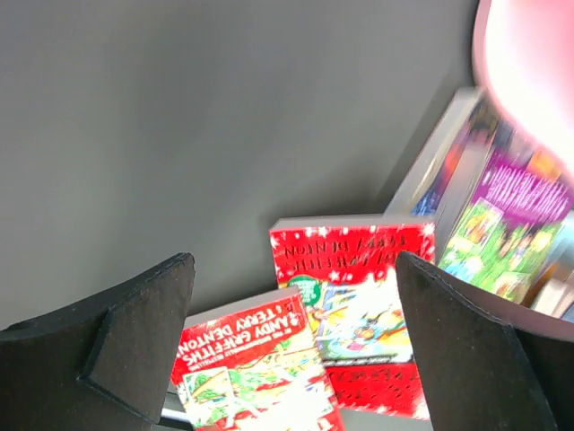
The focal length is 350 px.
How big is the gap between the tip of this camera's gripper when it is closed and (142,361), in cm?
7.0

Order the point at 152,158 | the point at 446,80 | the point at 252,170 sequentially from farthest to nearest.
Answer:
the point at 446,80 > the point at 252,170 > the point at 152,158

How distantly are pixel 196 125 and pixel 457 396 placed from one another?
25.0 centimetres

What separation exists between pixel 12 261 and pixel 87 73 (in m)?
0.15

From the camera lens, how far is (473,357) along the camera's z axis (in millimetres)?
84

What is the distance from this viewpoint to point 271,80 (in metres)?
0.28

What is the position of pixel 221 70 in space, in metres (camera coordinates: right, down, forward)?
(-0.054, -0.113, 0.271)

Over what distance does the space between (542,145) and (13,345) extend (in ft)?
1.36

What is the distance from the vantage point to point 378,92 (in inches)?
12.15

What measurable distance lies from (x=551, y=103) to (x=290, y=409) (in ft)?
1.25

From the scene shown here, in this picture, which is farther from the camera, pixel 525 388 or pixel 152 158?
pixel 152 158

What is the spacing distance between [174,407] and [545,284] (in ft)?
1.30

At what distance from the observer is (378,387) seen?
32.6 centimetres

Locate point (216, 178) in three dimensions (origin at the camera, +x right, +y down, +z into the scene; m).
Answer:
(-0.062, -0.031, 0.290)

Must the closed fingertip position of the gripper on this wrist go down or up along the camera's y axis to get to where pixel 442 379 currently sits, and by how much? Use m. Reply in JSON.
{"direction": "down", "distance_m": 0.029}

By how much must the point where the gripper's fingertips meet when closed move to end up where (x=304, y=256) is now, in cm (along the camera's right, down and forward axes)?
(1.0, 1.4, 14.3)

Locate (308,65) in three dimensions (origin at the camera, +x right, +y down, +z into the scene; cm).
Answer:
(1.3, -12.4, 28.7)

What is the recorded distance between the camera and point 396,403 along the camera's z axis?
328 millimetres

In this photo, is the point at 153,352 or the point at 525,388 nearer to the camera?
the point at 525,388

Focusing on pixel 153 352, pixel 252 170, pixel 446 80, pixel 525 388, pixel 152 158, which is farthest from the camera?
pixel 446 80

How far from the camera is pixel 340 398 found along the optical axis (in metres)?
0.34

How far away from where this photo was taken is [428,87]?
32.0 cm

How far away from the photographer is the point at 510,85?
312 mm

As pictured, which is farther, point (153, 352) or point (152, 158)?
point (152, 158)

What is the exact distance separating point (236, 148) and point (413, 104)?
0.17m

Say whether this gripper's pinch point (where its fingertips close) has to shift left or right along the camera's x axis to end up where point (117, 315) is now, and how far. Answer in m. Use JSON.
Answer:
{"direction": "left", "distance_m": 0.044}

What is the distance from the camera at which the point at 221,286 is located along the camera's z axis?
0.32 meters
